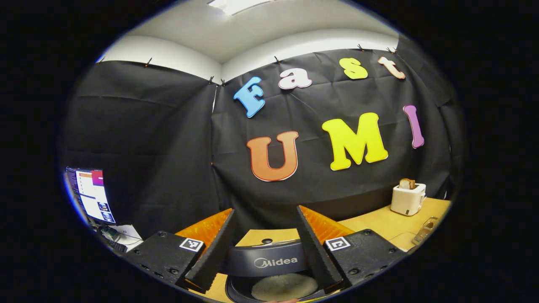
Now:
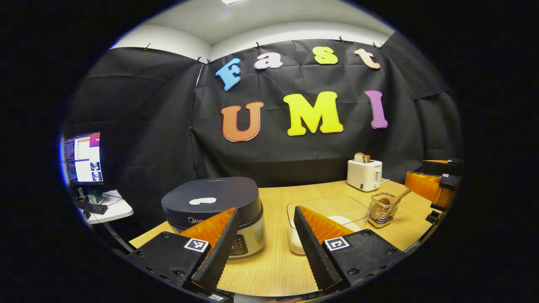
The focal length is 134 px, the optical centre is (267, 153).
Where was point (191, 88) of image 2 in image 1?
[208, 115]
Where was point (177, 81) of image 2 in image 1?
[190, 107]
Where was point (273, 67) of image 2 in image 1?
[302, 86]
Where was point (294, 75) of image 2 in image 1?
[328, 95]
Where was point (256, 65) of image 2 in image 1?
[281, 84]
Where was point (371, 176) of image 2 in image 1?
[417, 202]
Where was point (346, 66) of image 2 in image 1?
[376, 80]
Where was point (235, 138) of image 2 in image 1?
[269, 177]
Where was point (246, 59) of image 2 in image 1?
[267, 78]
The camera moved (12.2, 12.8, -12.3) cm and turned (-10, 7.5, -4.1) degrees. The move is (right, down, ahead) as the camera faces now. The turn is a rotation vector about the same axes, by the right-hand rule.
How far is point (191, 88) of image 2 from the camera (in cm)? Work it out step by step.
In image 1: (208, 115)
Lens distortion: too large to triangulate
Depth ≈ 93.5 cm
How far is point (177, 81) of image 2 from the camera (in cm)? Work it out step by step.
In image 1: (190, 107)
Lens distortion: too large to triangulate
Depth ≈ 79.8 cm
